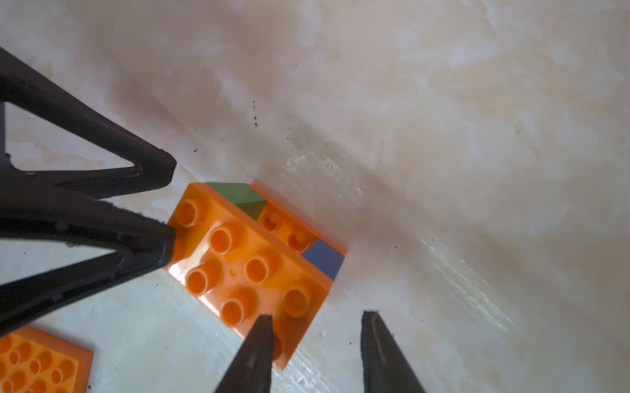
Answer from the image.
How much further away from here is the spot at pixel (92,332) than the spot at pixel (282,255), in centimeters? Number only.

8.6

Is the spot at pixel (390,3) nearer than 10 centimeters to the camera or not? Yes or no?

No.

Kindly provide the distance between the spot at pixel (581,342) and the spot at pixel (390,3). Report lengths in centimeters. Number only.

17.8

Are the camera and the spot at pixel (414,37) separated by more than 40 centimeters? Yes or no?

No.

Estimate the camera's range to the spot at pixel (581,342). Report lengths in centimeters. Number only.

14.3

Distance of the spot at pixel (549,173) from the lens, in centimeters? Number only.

14.3

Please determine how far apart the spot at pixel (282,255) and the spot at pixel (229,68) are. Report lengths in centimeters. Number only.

11.9

